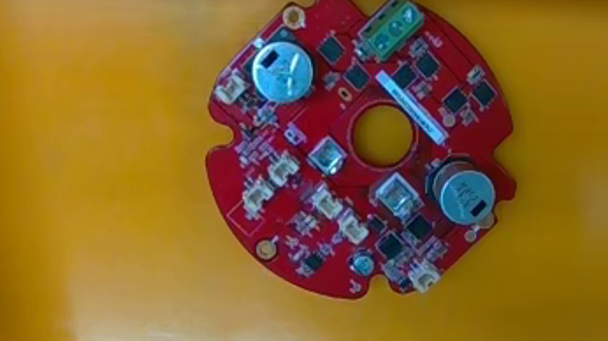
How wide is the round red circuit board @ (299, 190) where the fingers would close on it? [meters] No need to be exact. 0.09
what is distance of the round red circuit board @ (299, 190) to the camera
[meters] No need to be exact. 0.21
